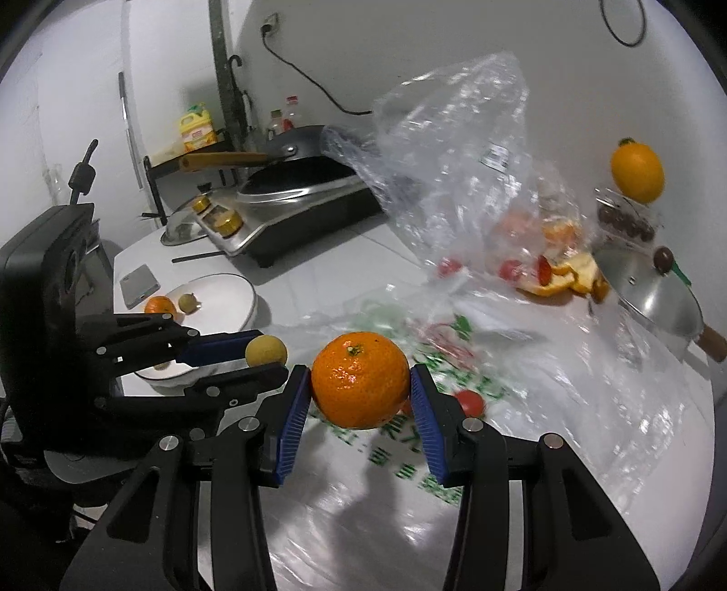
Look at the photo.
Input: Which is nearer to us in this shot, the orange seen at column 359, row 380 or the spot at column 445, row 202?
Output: The orange seen at column 359, row 380.
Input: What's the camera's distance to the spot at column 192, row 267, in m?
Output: About 0.45 m.
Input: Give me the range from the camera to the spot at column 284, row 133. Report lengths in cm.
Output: About 52 cm.
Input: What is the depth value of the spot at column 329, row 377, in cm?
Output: About 11 cm.
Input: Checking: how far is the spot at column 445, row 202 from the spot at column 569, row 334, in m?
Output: About 0.20 m.
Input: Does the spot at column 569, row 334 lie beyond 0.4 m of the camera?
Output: No.
